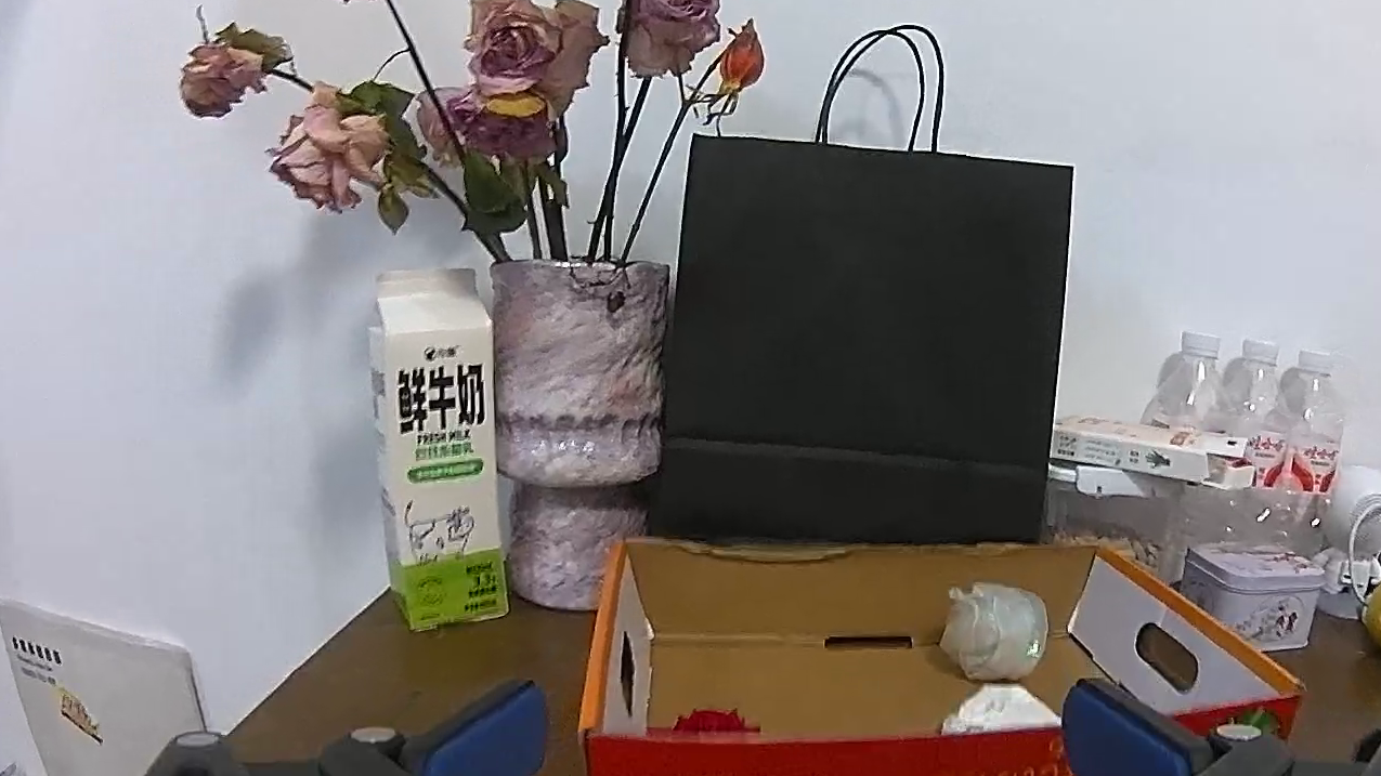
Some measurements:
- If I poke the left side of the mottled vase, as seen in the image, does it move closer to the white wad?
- Yes
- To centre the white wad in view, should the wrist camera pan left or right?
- Right
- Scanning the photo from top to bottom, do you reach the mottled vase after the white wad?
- No
